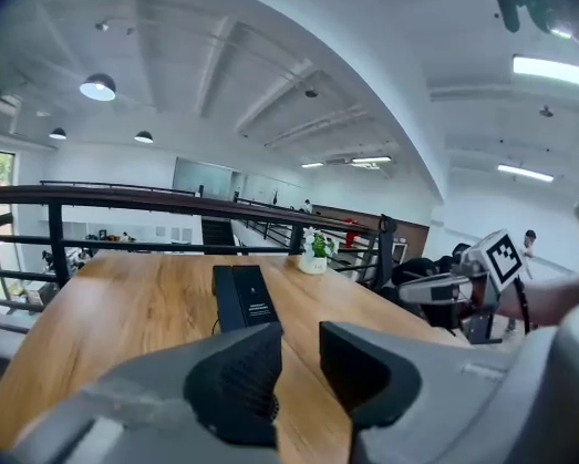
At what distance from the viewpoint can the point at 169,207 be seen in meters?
0.648

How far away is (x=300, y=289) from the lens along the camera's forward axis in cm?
55.9

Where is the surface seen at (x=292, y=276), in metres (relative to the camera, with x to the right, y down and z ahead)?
(0.013, 0.178, 0.656)

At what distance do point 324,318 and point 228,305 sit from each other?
258 millimetres

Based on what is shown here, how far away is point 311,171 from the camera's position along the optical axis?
18.287ft

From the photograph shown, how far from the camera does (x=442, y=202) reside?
3257mm

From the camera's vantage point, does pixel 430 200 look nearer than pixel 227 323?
No

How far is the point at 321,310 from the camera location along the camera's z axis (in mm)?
453

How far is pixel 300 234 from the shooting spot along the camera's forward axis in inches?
41.63

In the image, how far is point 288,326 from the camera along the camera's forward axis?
1.207ft

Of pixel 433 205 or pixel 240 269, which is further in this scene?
pixel 433 205

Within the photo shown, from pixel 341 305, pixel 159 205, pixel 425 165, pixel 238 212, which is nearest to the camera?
pixel 341 305

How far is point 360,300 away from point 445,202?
15.137ft

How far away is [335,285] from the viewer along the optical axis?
639 mm

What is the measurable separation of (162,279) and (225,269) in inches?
9.24

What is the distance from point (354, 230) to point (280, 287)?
2.950 ft

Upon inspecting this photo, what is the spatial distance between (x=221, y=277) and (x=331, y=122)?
3969 millimetres

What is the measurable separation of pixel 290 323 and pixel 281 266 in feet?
1.209

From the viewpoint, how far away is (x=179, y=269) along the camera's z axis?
0.509m

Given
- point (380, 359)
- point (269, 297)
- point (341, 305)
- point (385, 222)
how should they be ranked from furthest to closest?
point (385, 222), point (341, 305), point (269, 297), point (380, 359)

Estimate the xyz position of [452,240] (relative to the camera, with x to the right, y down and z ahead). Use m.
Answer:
(3.954, 0.189, 3.078)

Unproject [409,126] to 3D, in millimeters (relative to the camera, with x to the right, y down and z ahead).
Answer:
(1370, -1236, 1504)

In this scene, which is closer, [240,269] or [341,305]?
[240,269]
